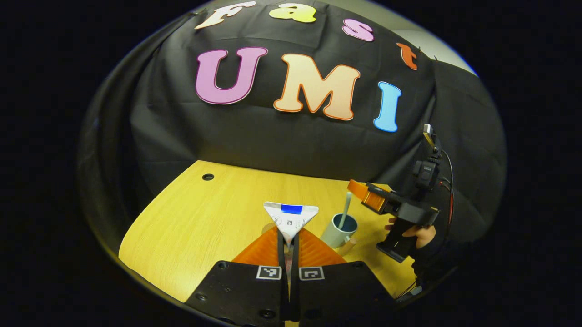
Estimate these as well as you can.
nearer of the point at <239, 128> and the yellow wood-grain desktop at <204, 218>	The yellow wood-grain desktop at <204, 218>
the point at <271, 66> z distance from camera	43.1cm
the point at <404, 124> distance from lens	56.6cm
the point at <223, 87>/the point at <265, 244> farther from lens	The point at <223, 87>
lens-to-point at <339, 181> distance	73.2cm
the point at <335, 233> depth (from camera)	31.1cm
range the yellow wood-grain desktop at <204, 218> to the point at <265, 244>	36.5cm
